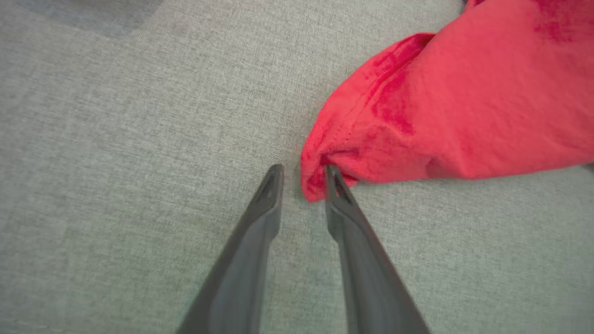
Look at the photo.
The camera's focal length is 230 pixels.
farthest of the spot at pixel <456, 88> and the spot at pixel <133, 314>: spot at pixel <456, 88>
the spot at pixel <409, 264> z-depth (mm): 116
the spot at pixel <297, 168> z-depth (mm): 115
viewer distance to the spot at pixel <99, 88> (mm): 102
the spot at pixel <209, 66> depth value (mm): 118
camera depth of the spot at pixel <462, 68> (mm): 133
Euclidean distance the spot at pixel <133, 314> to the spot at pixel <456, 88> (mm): 193
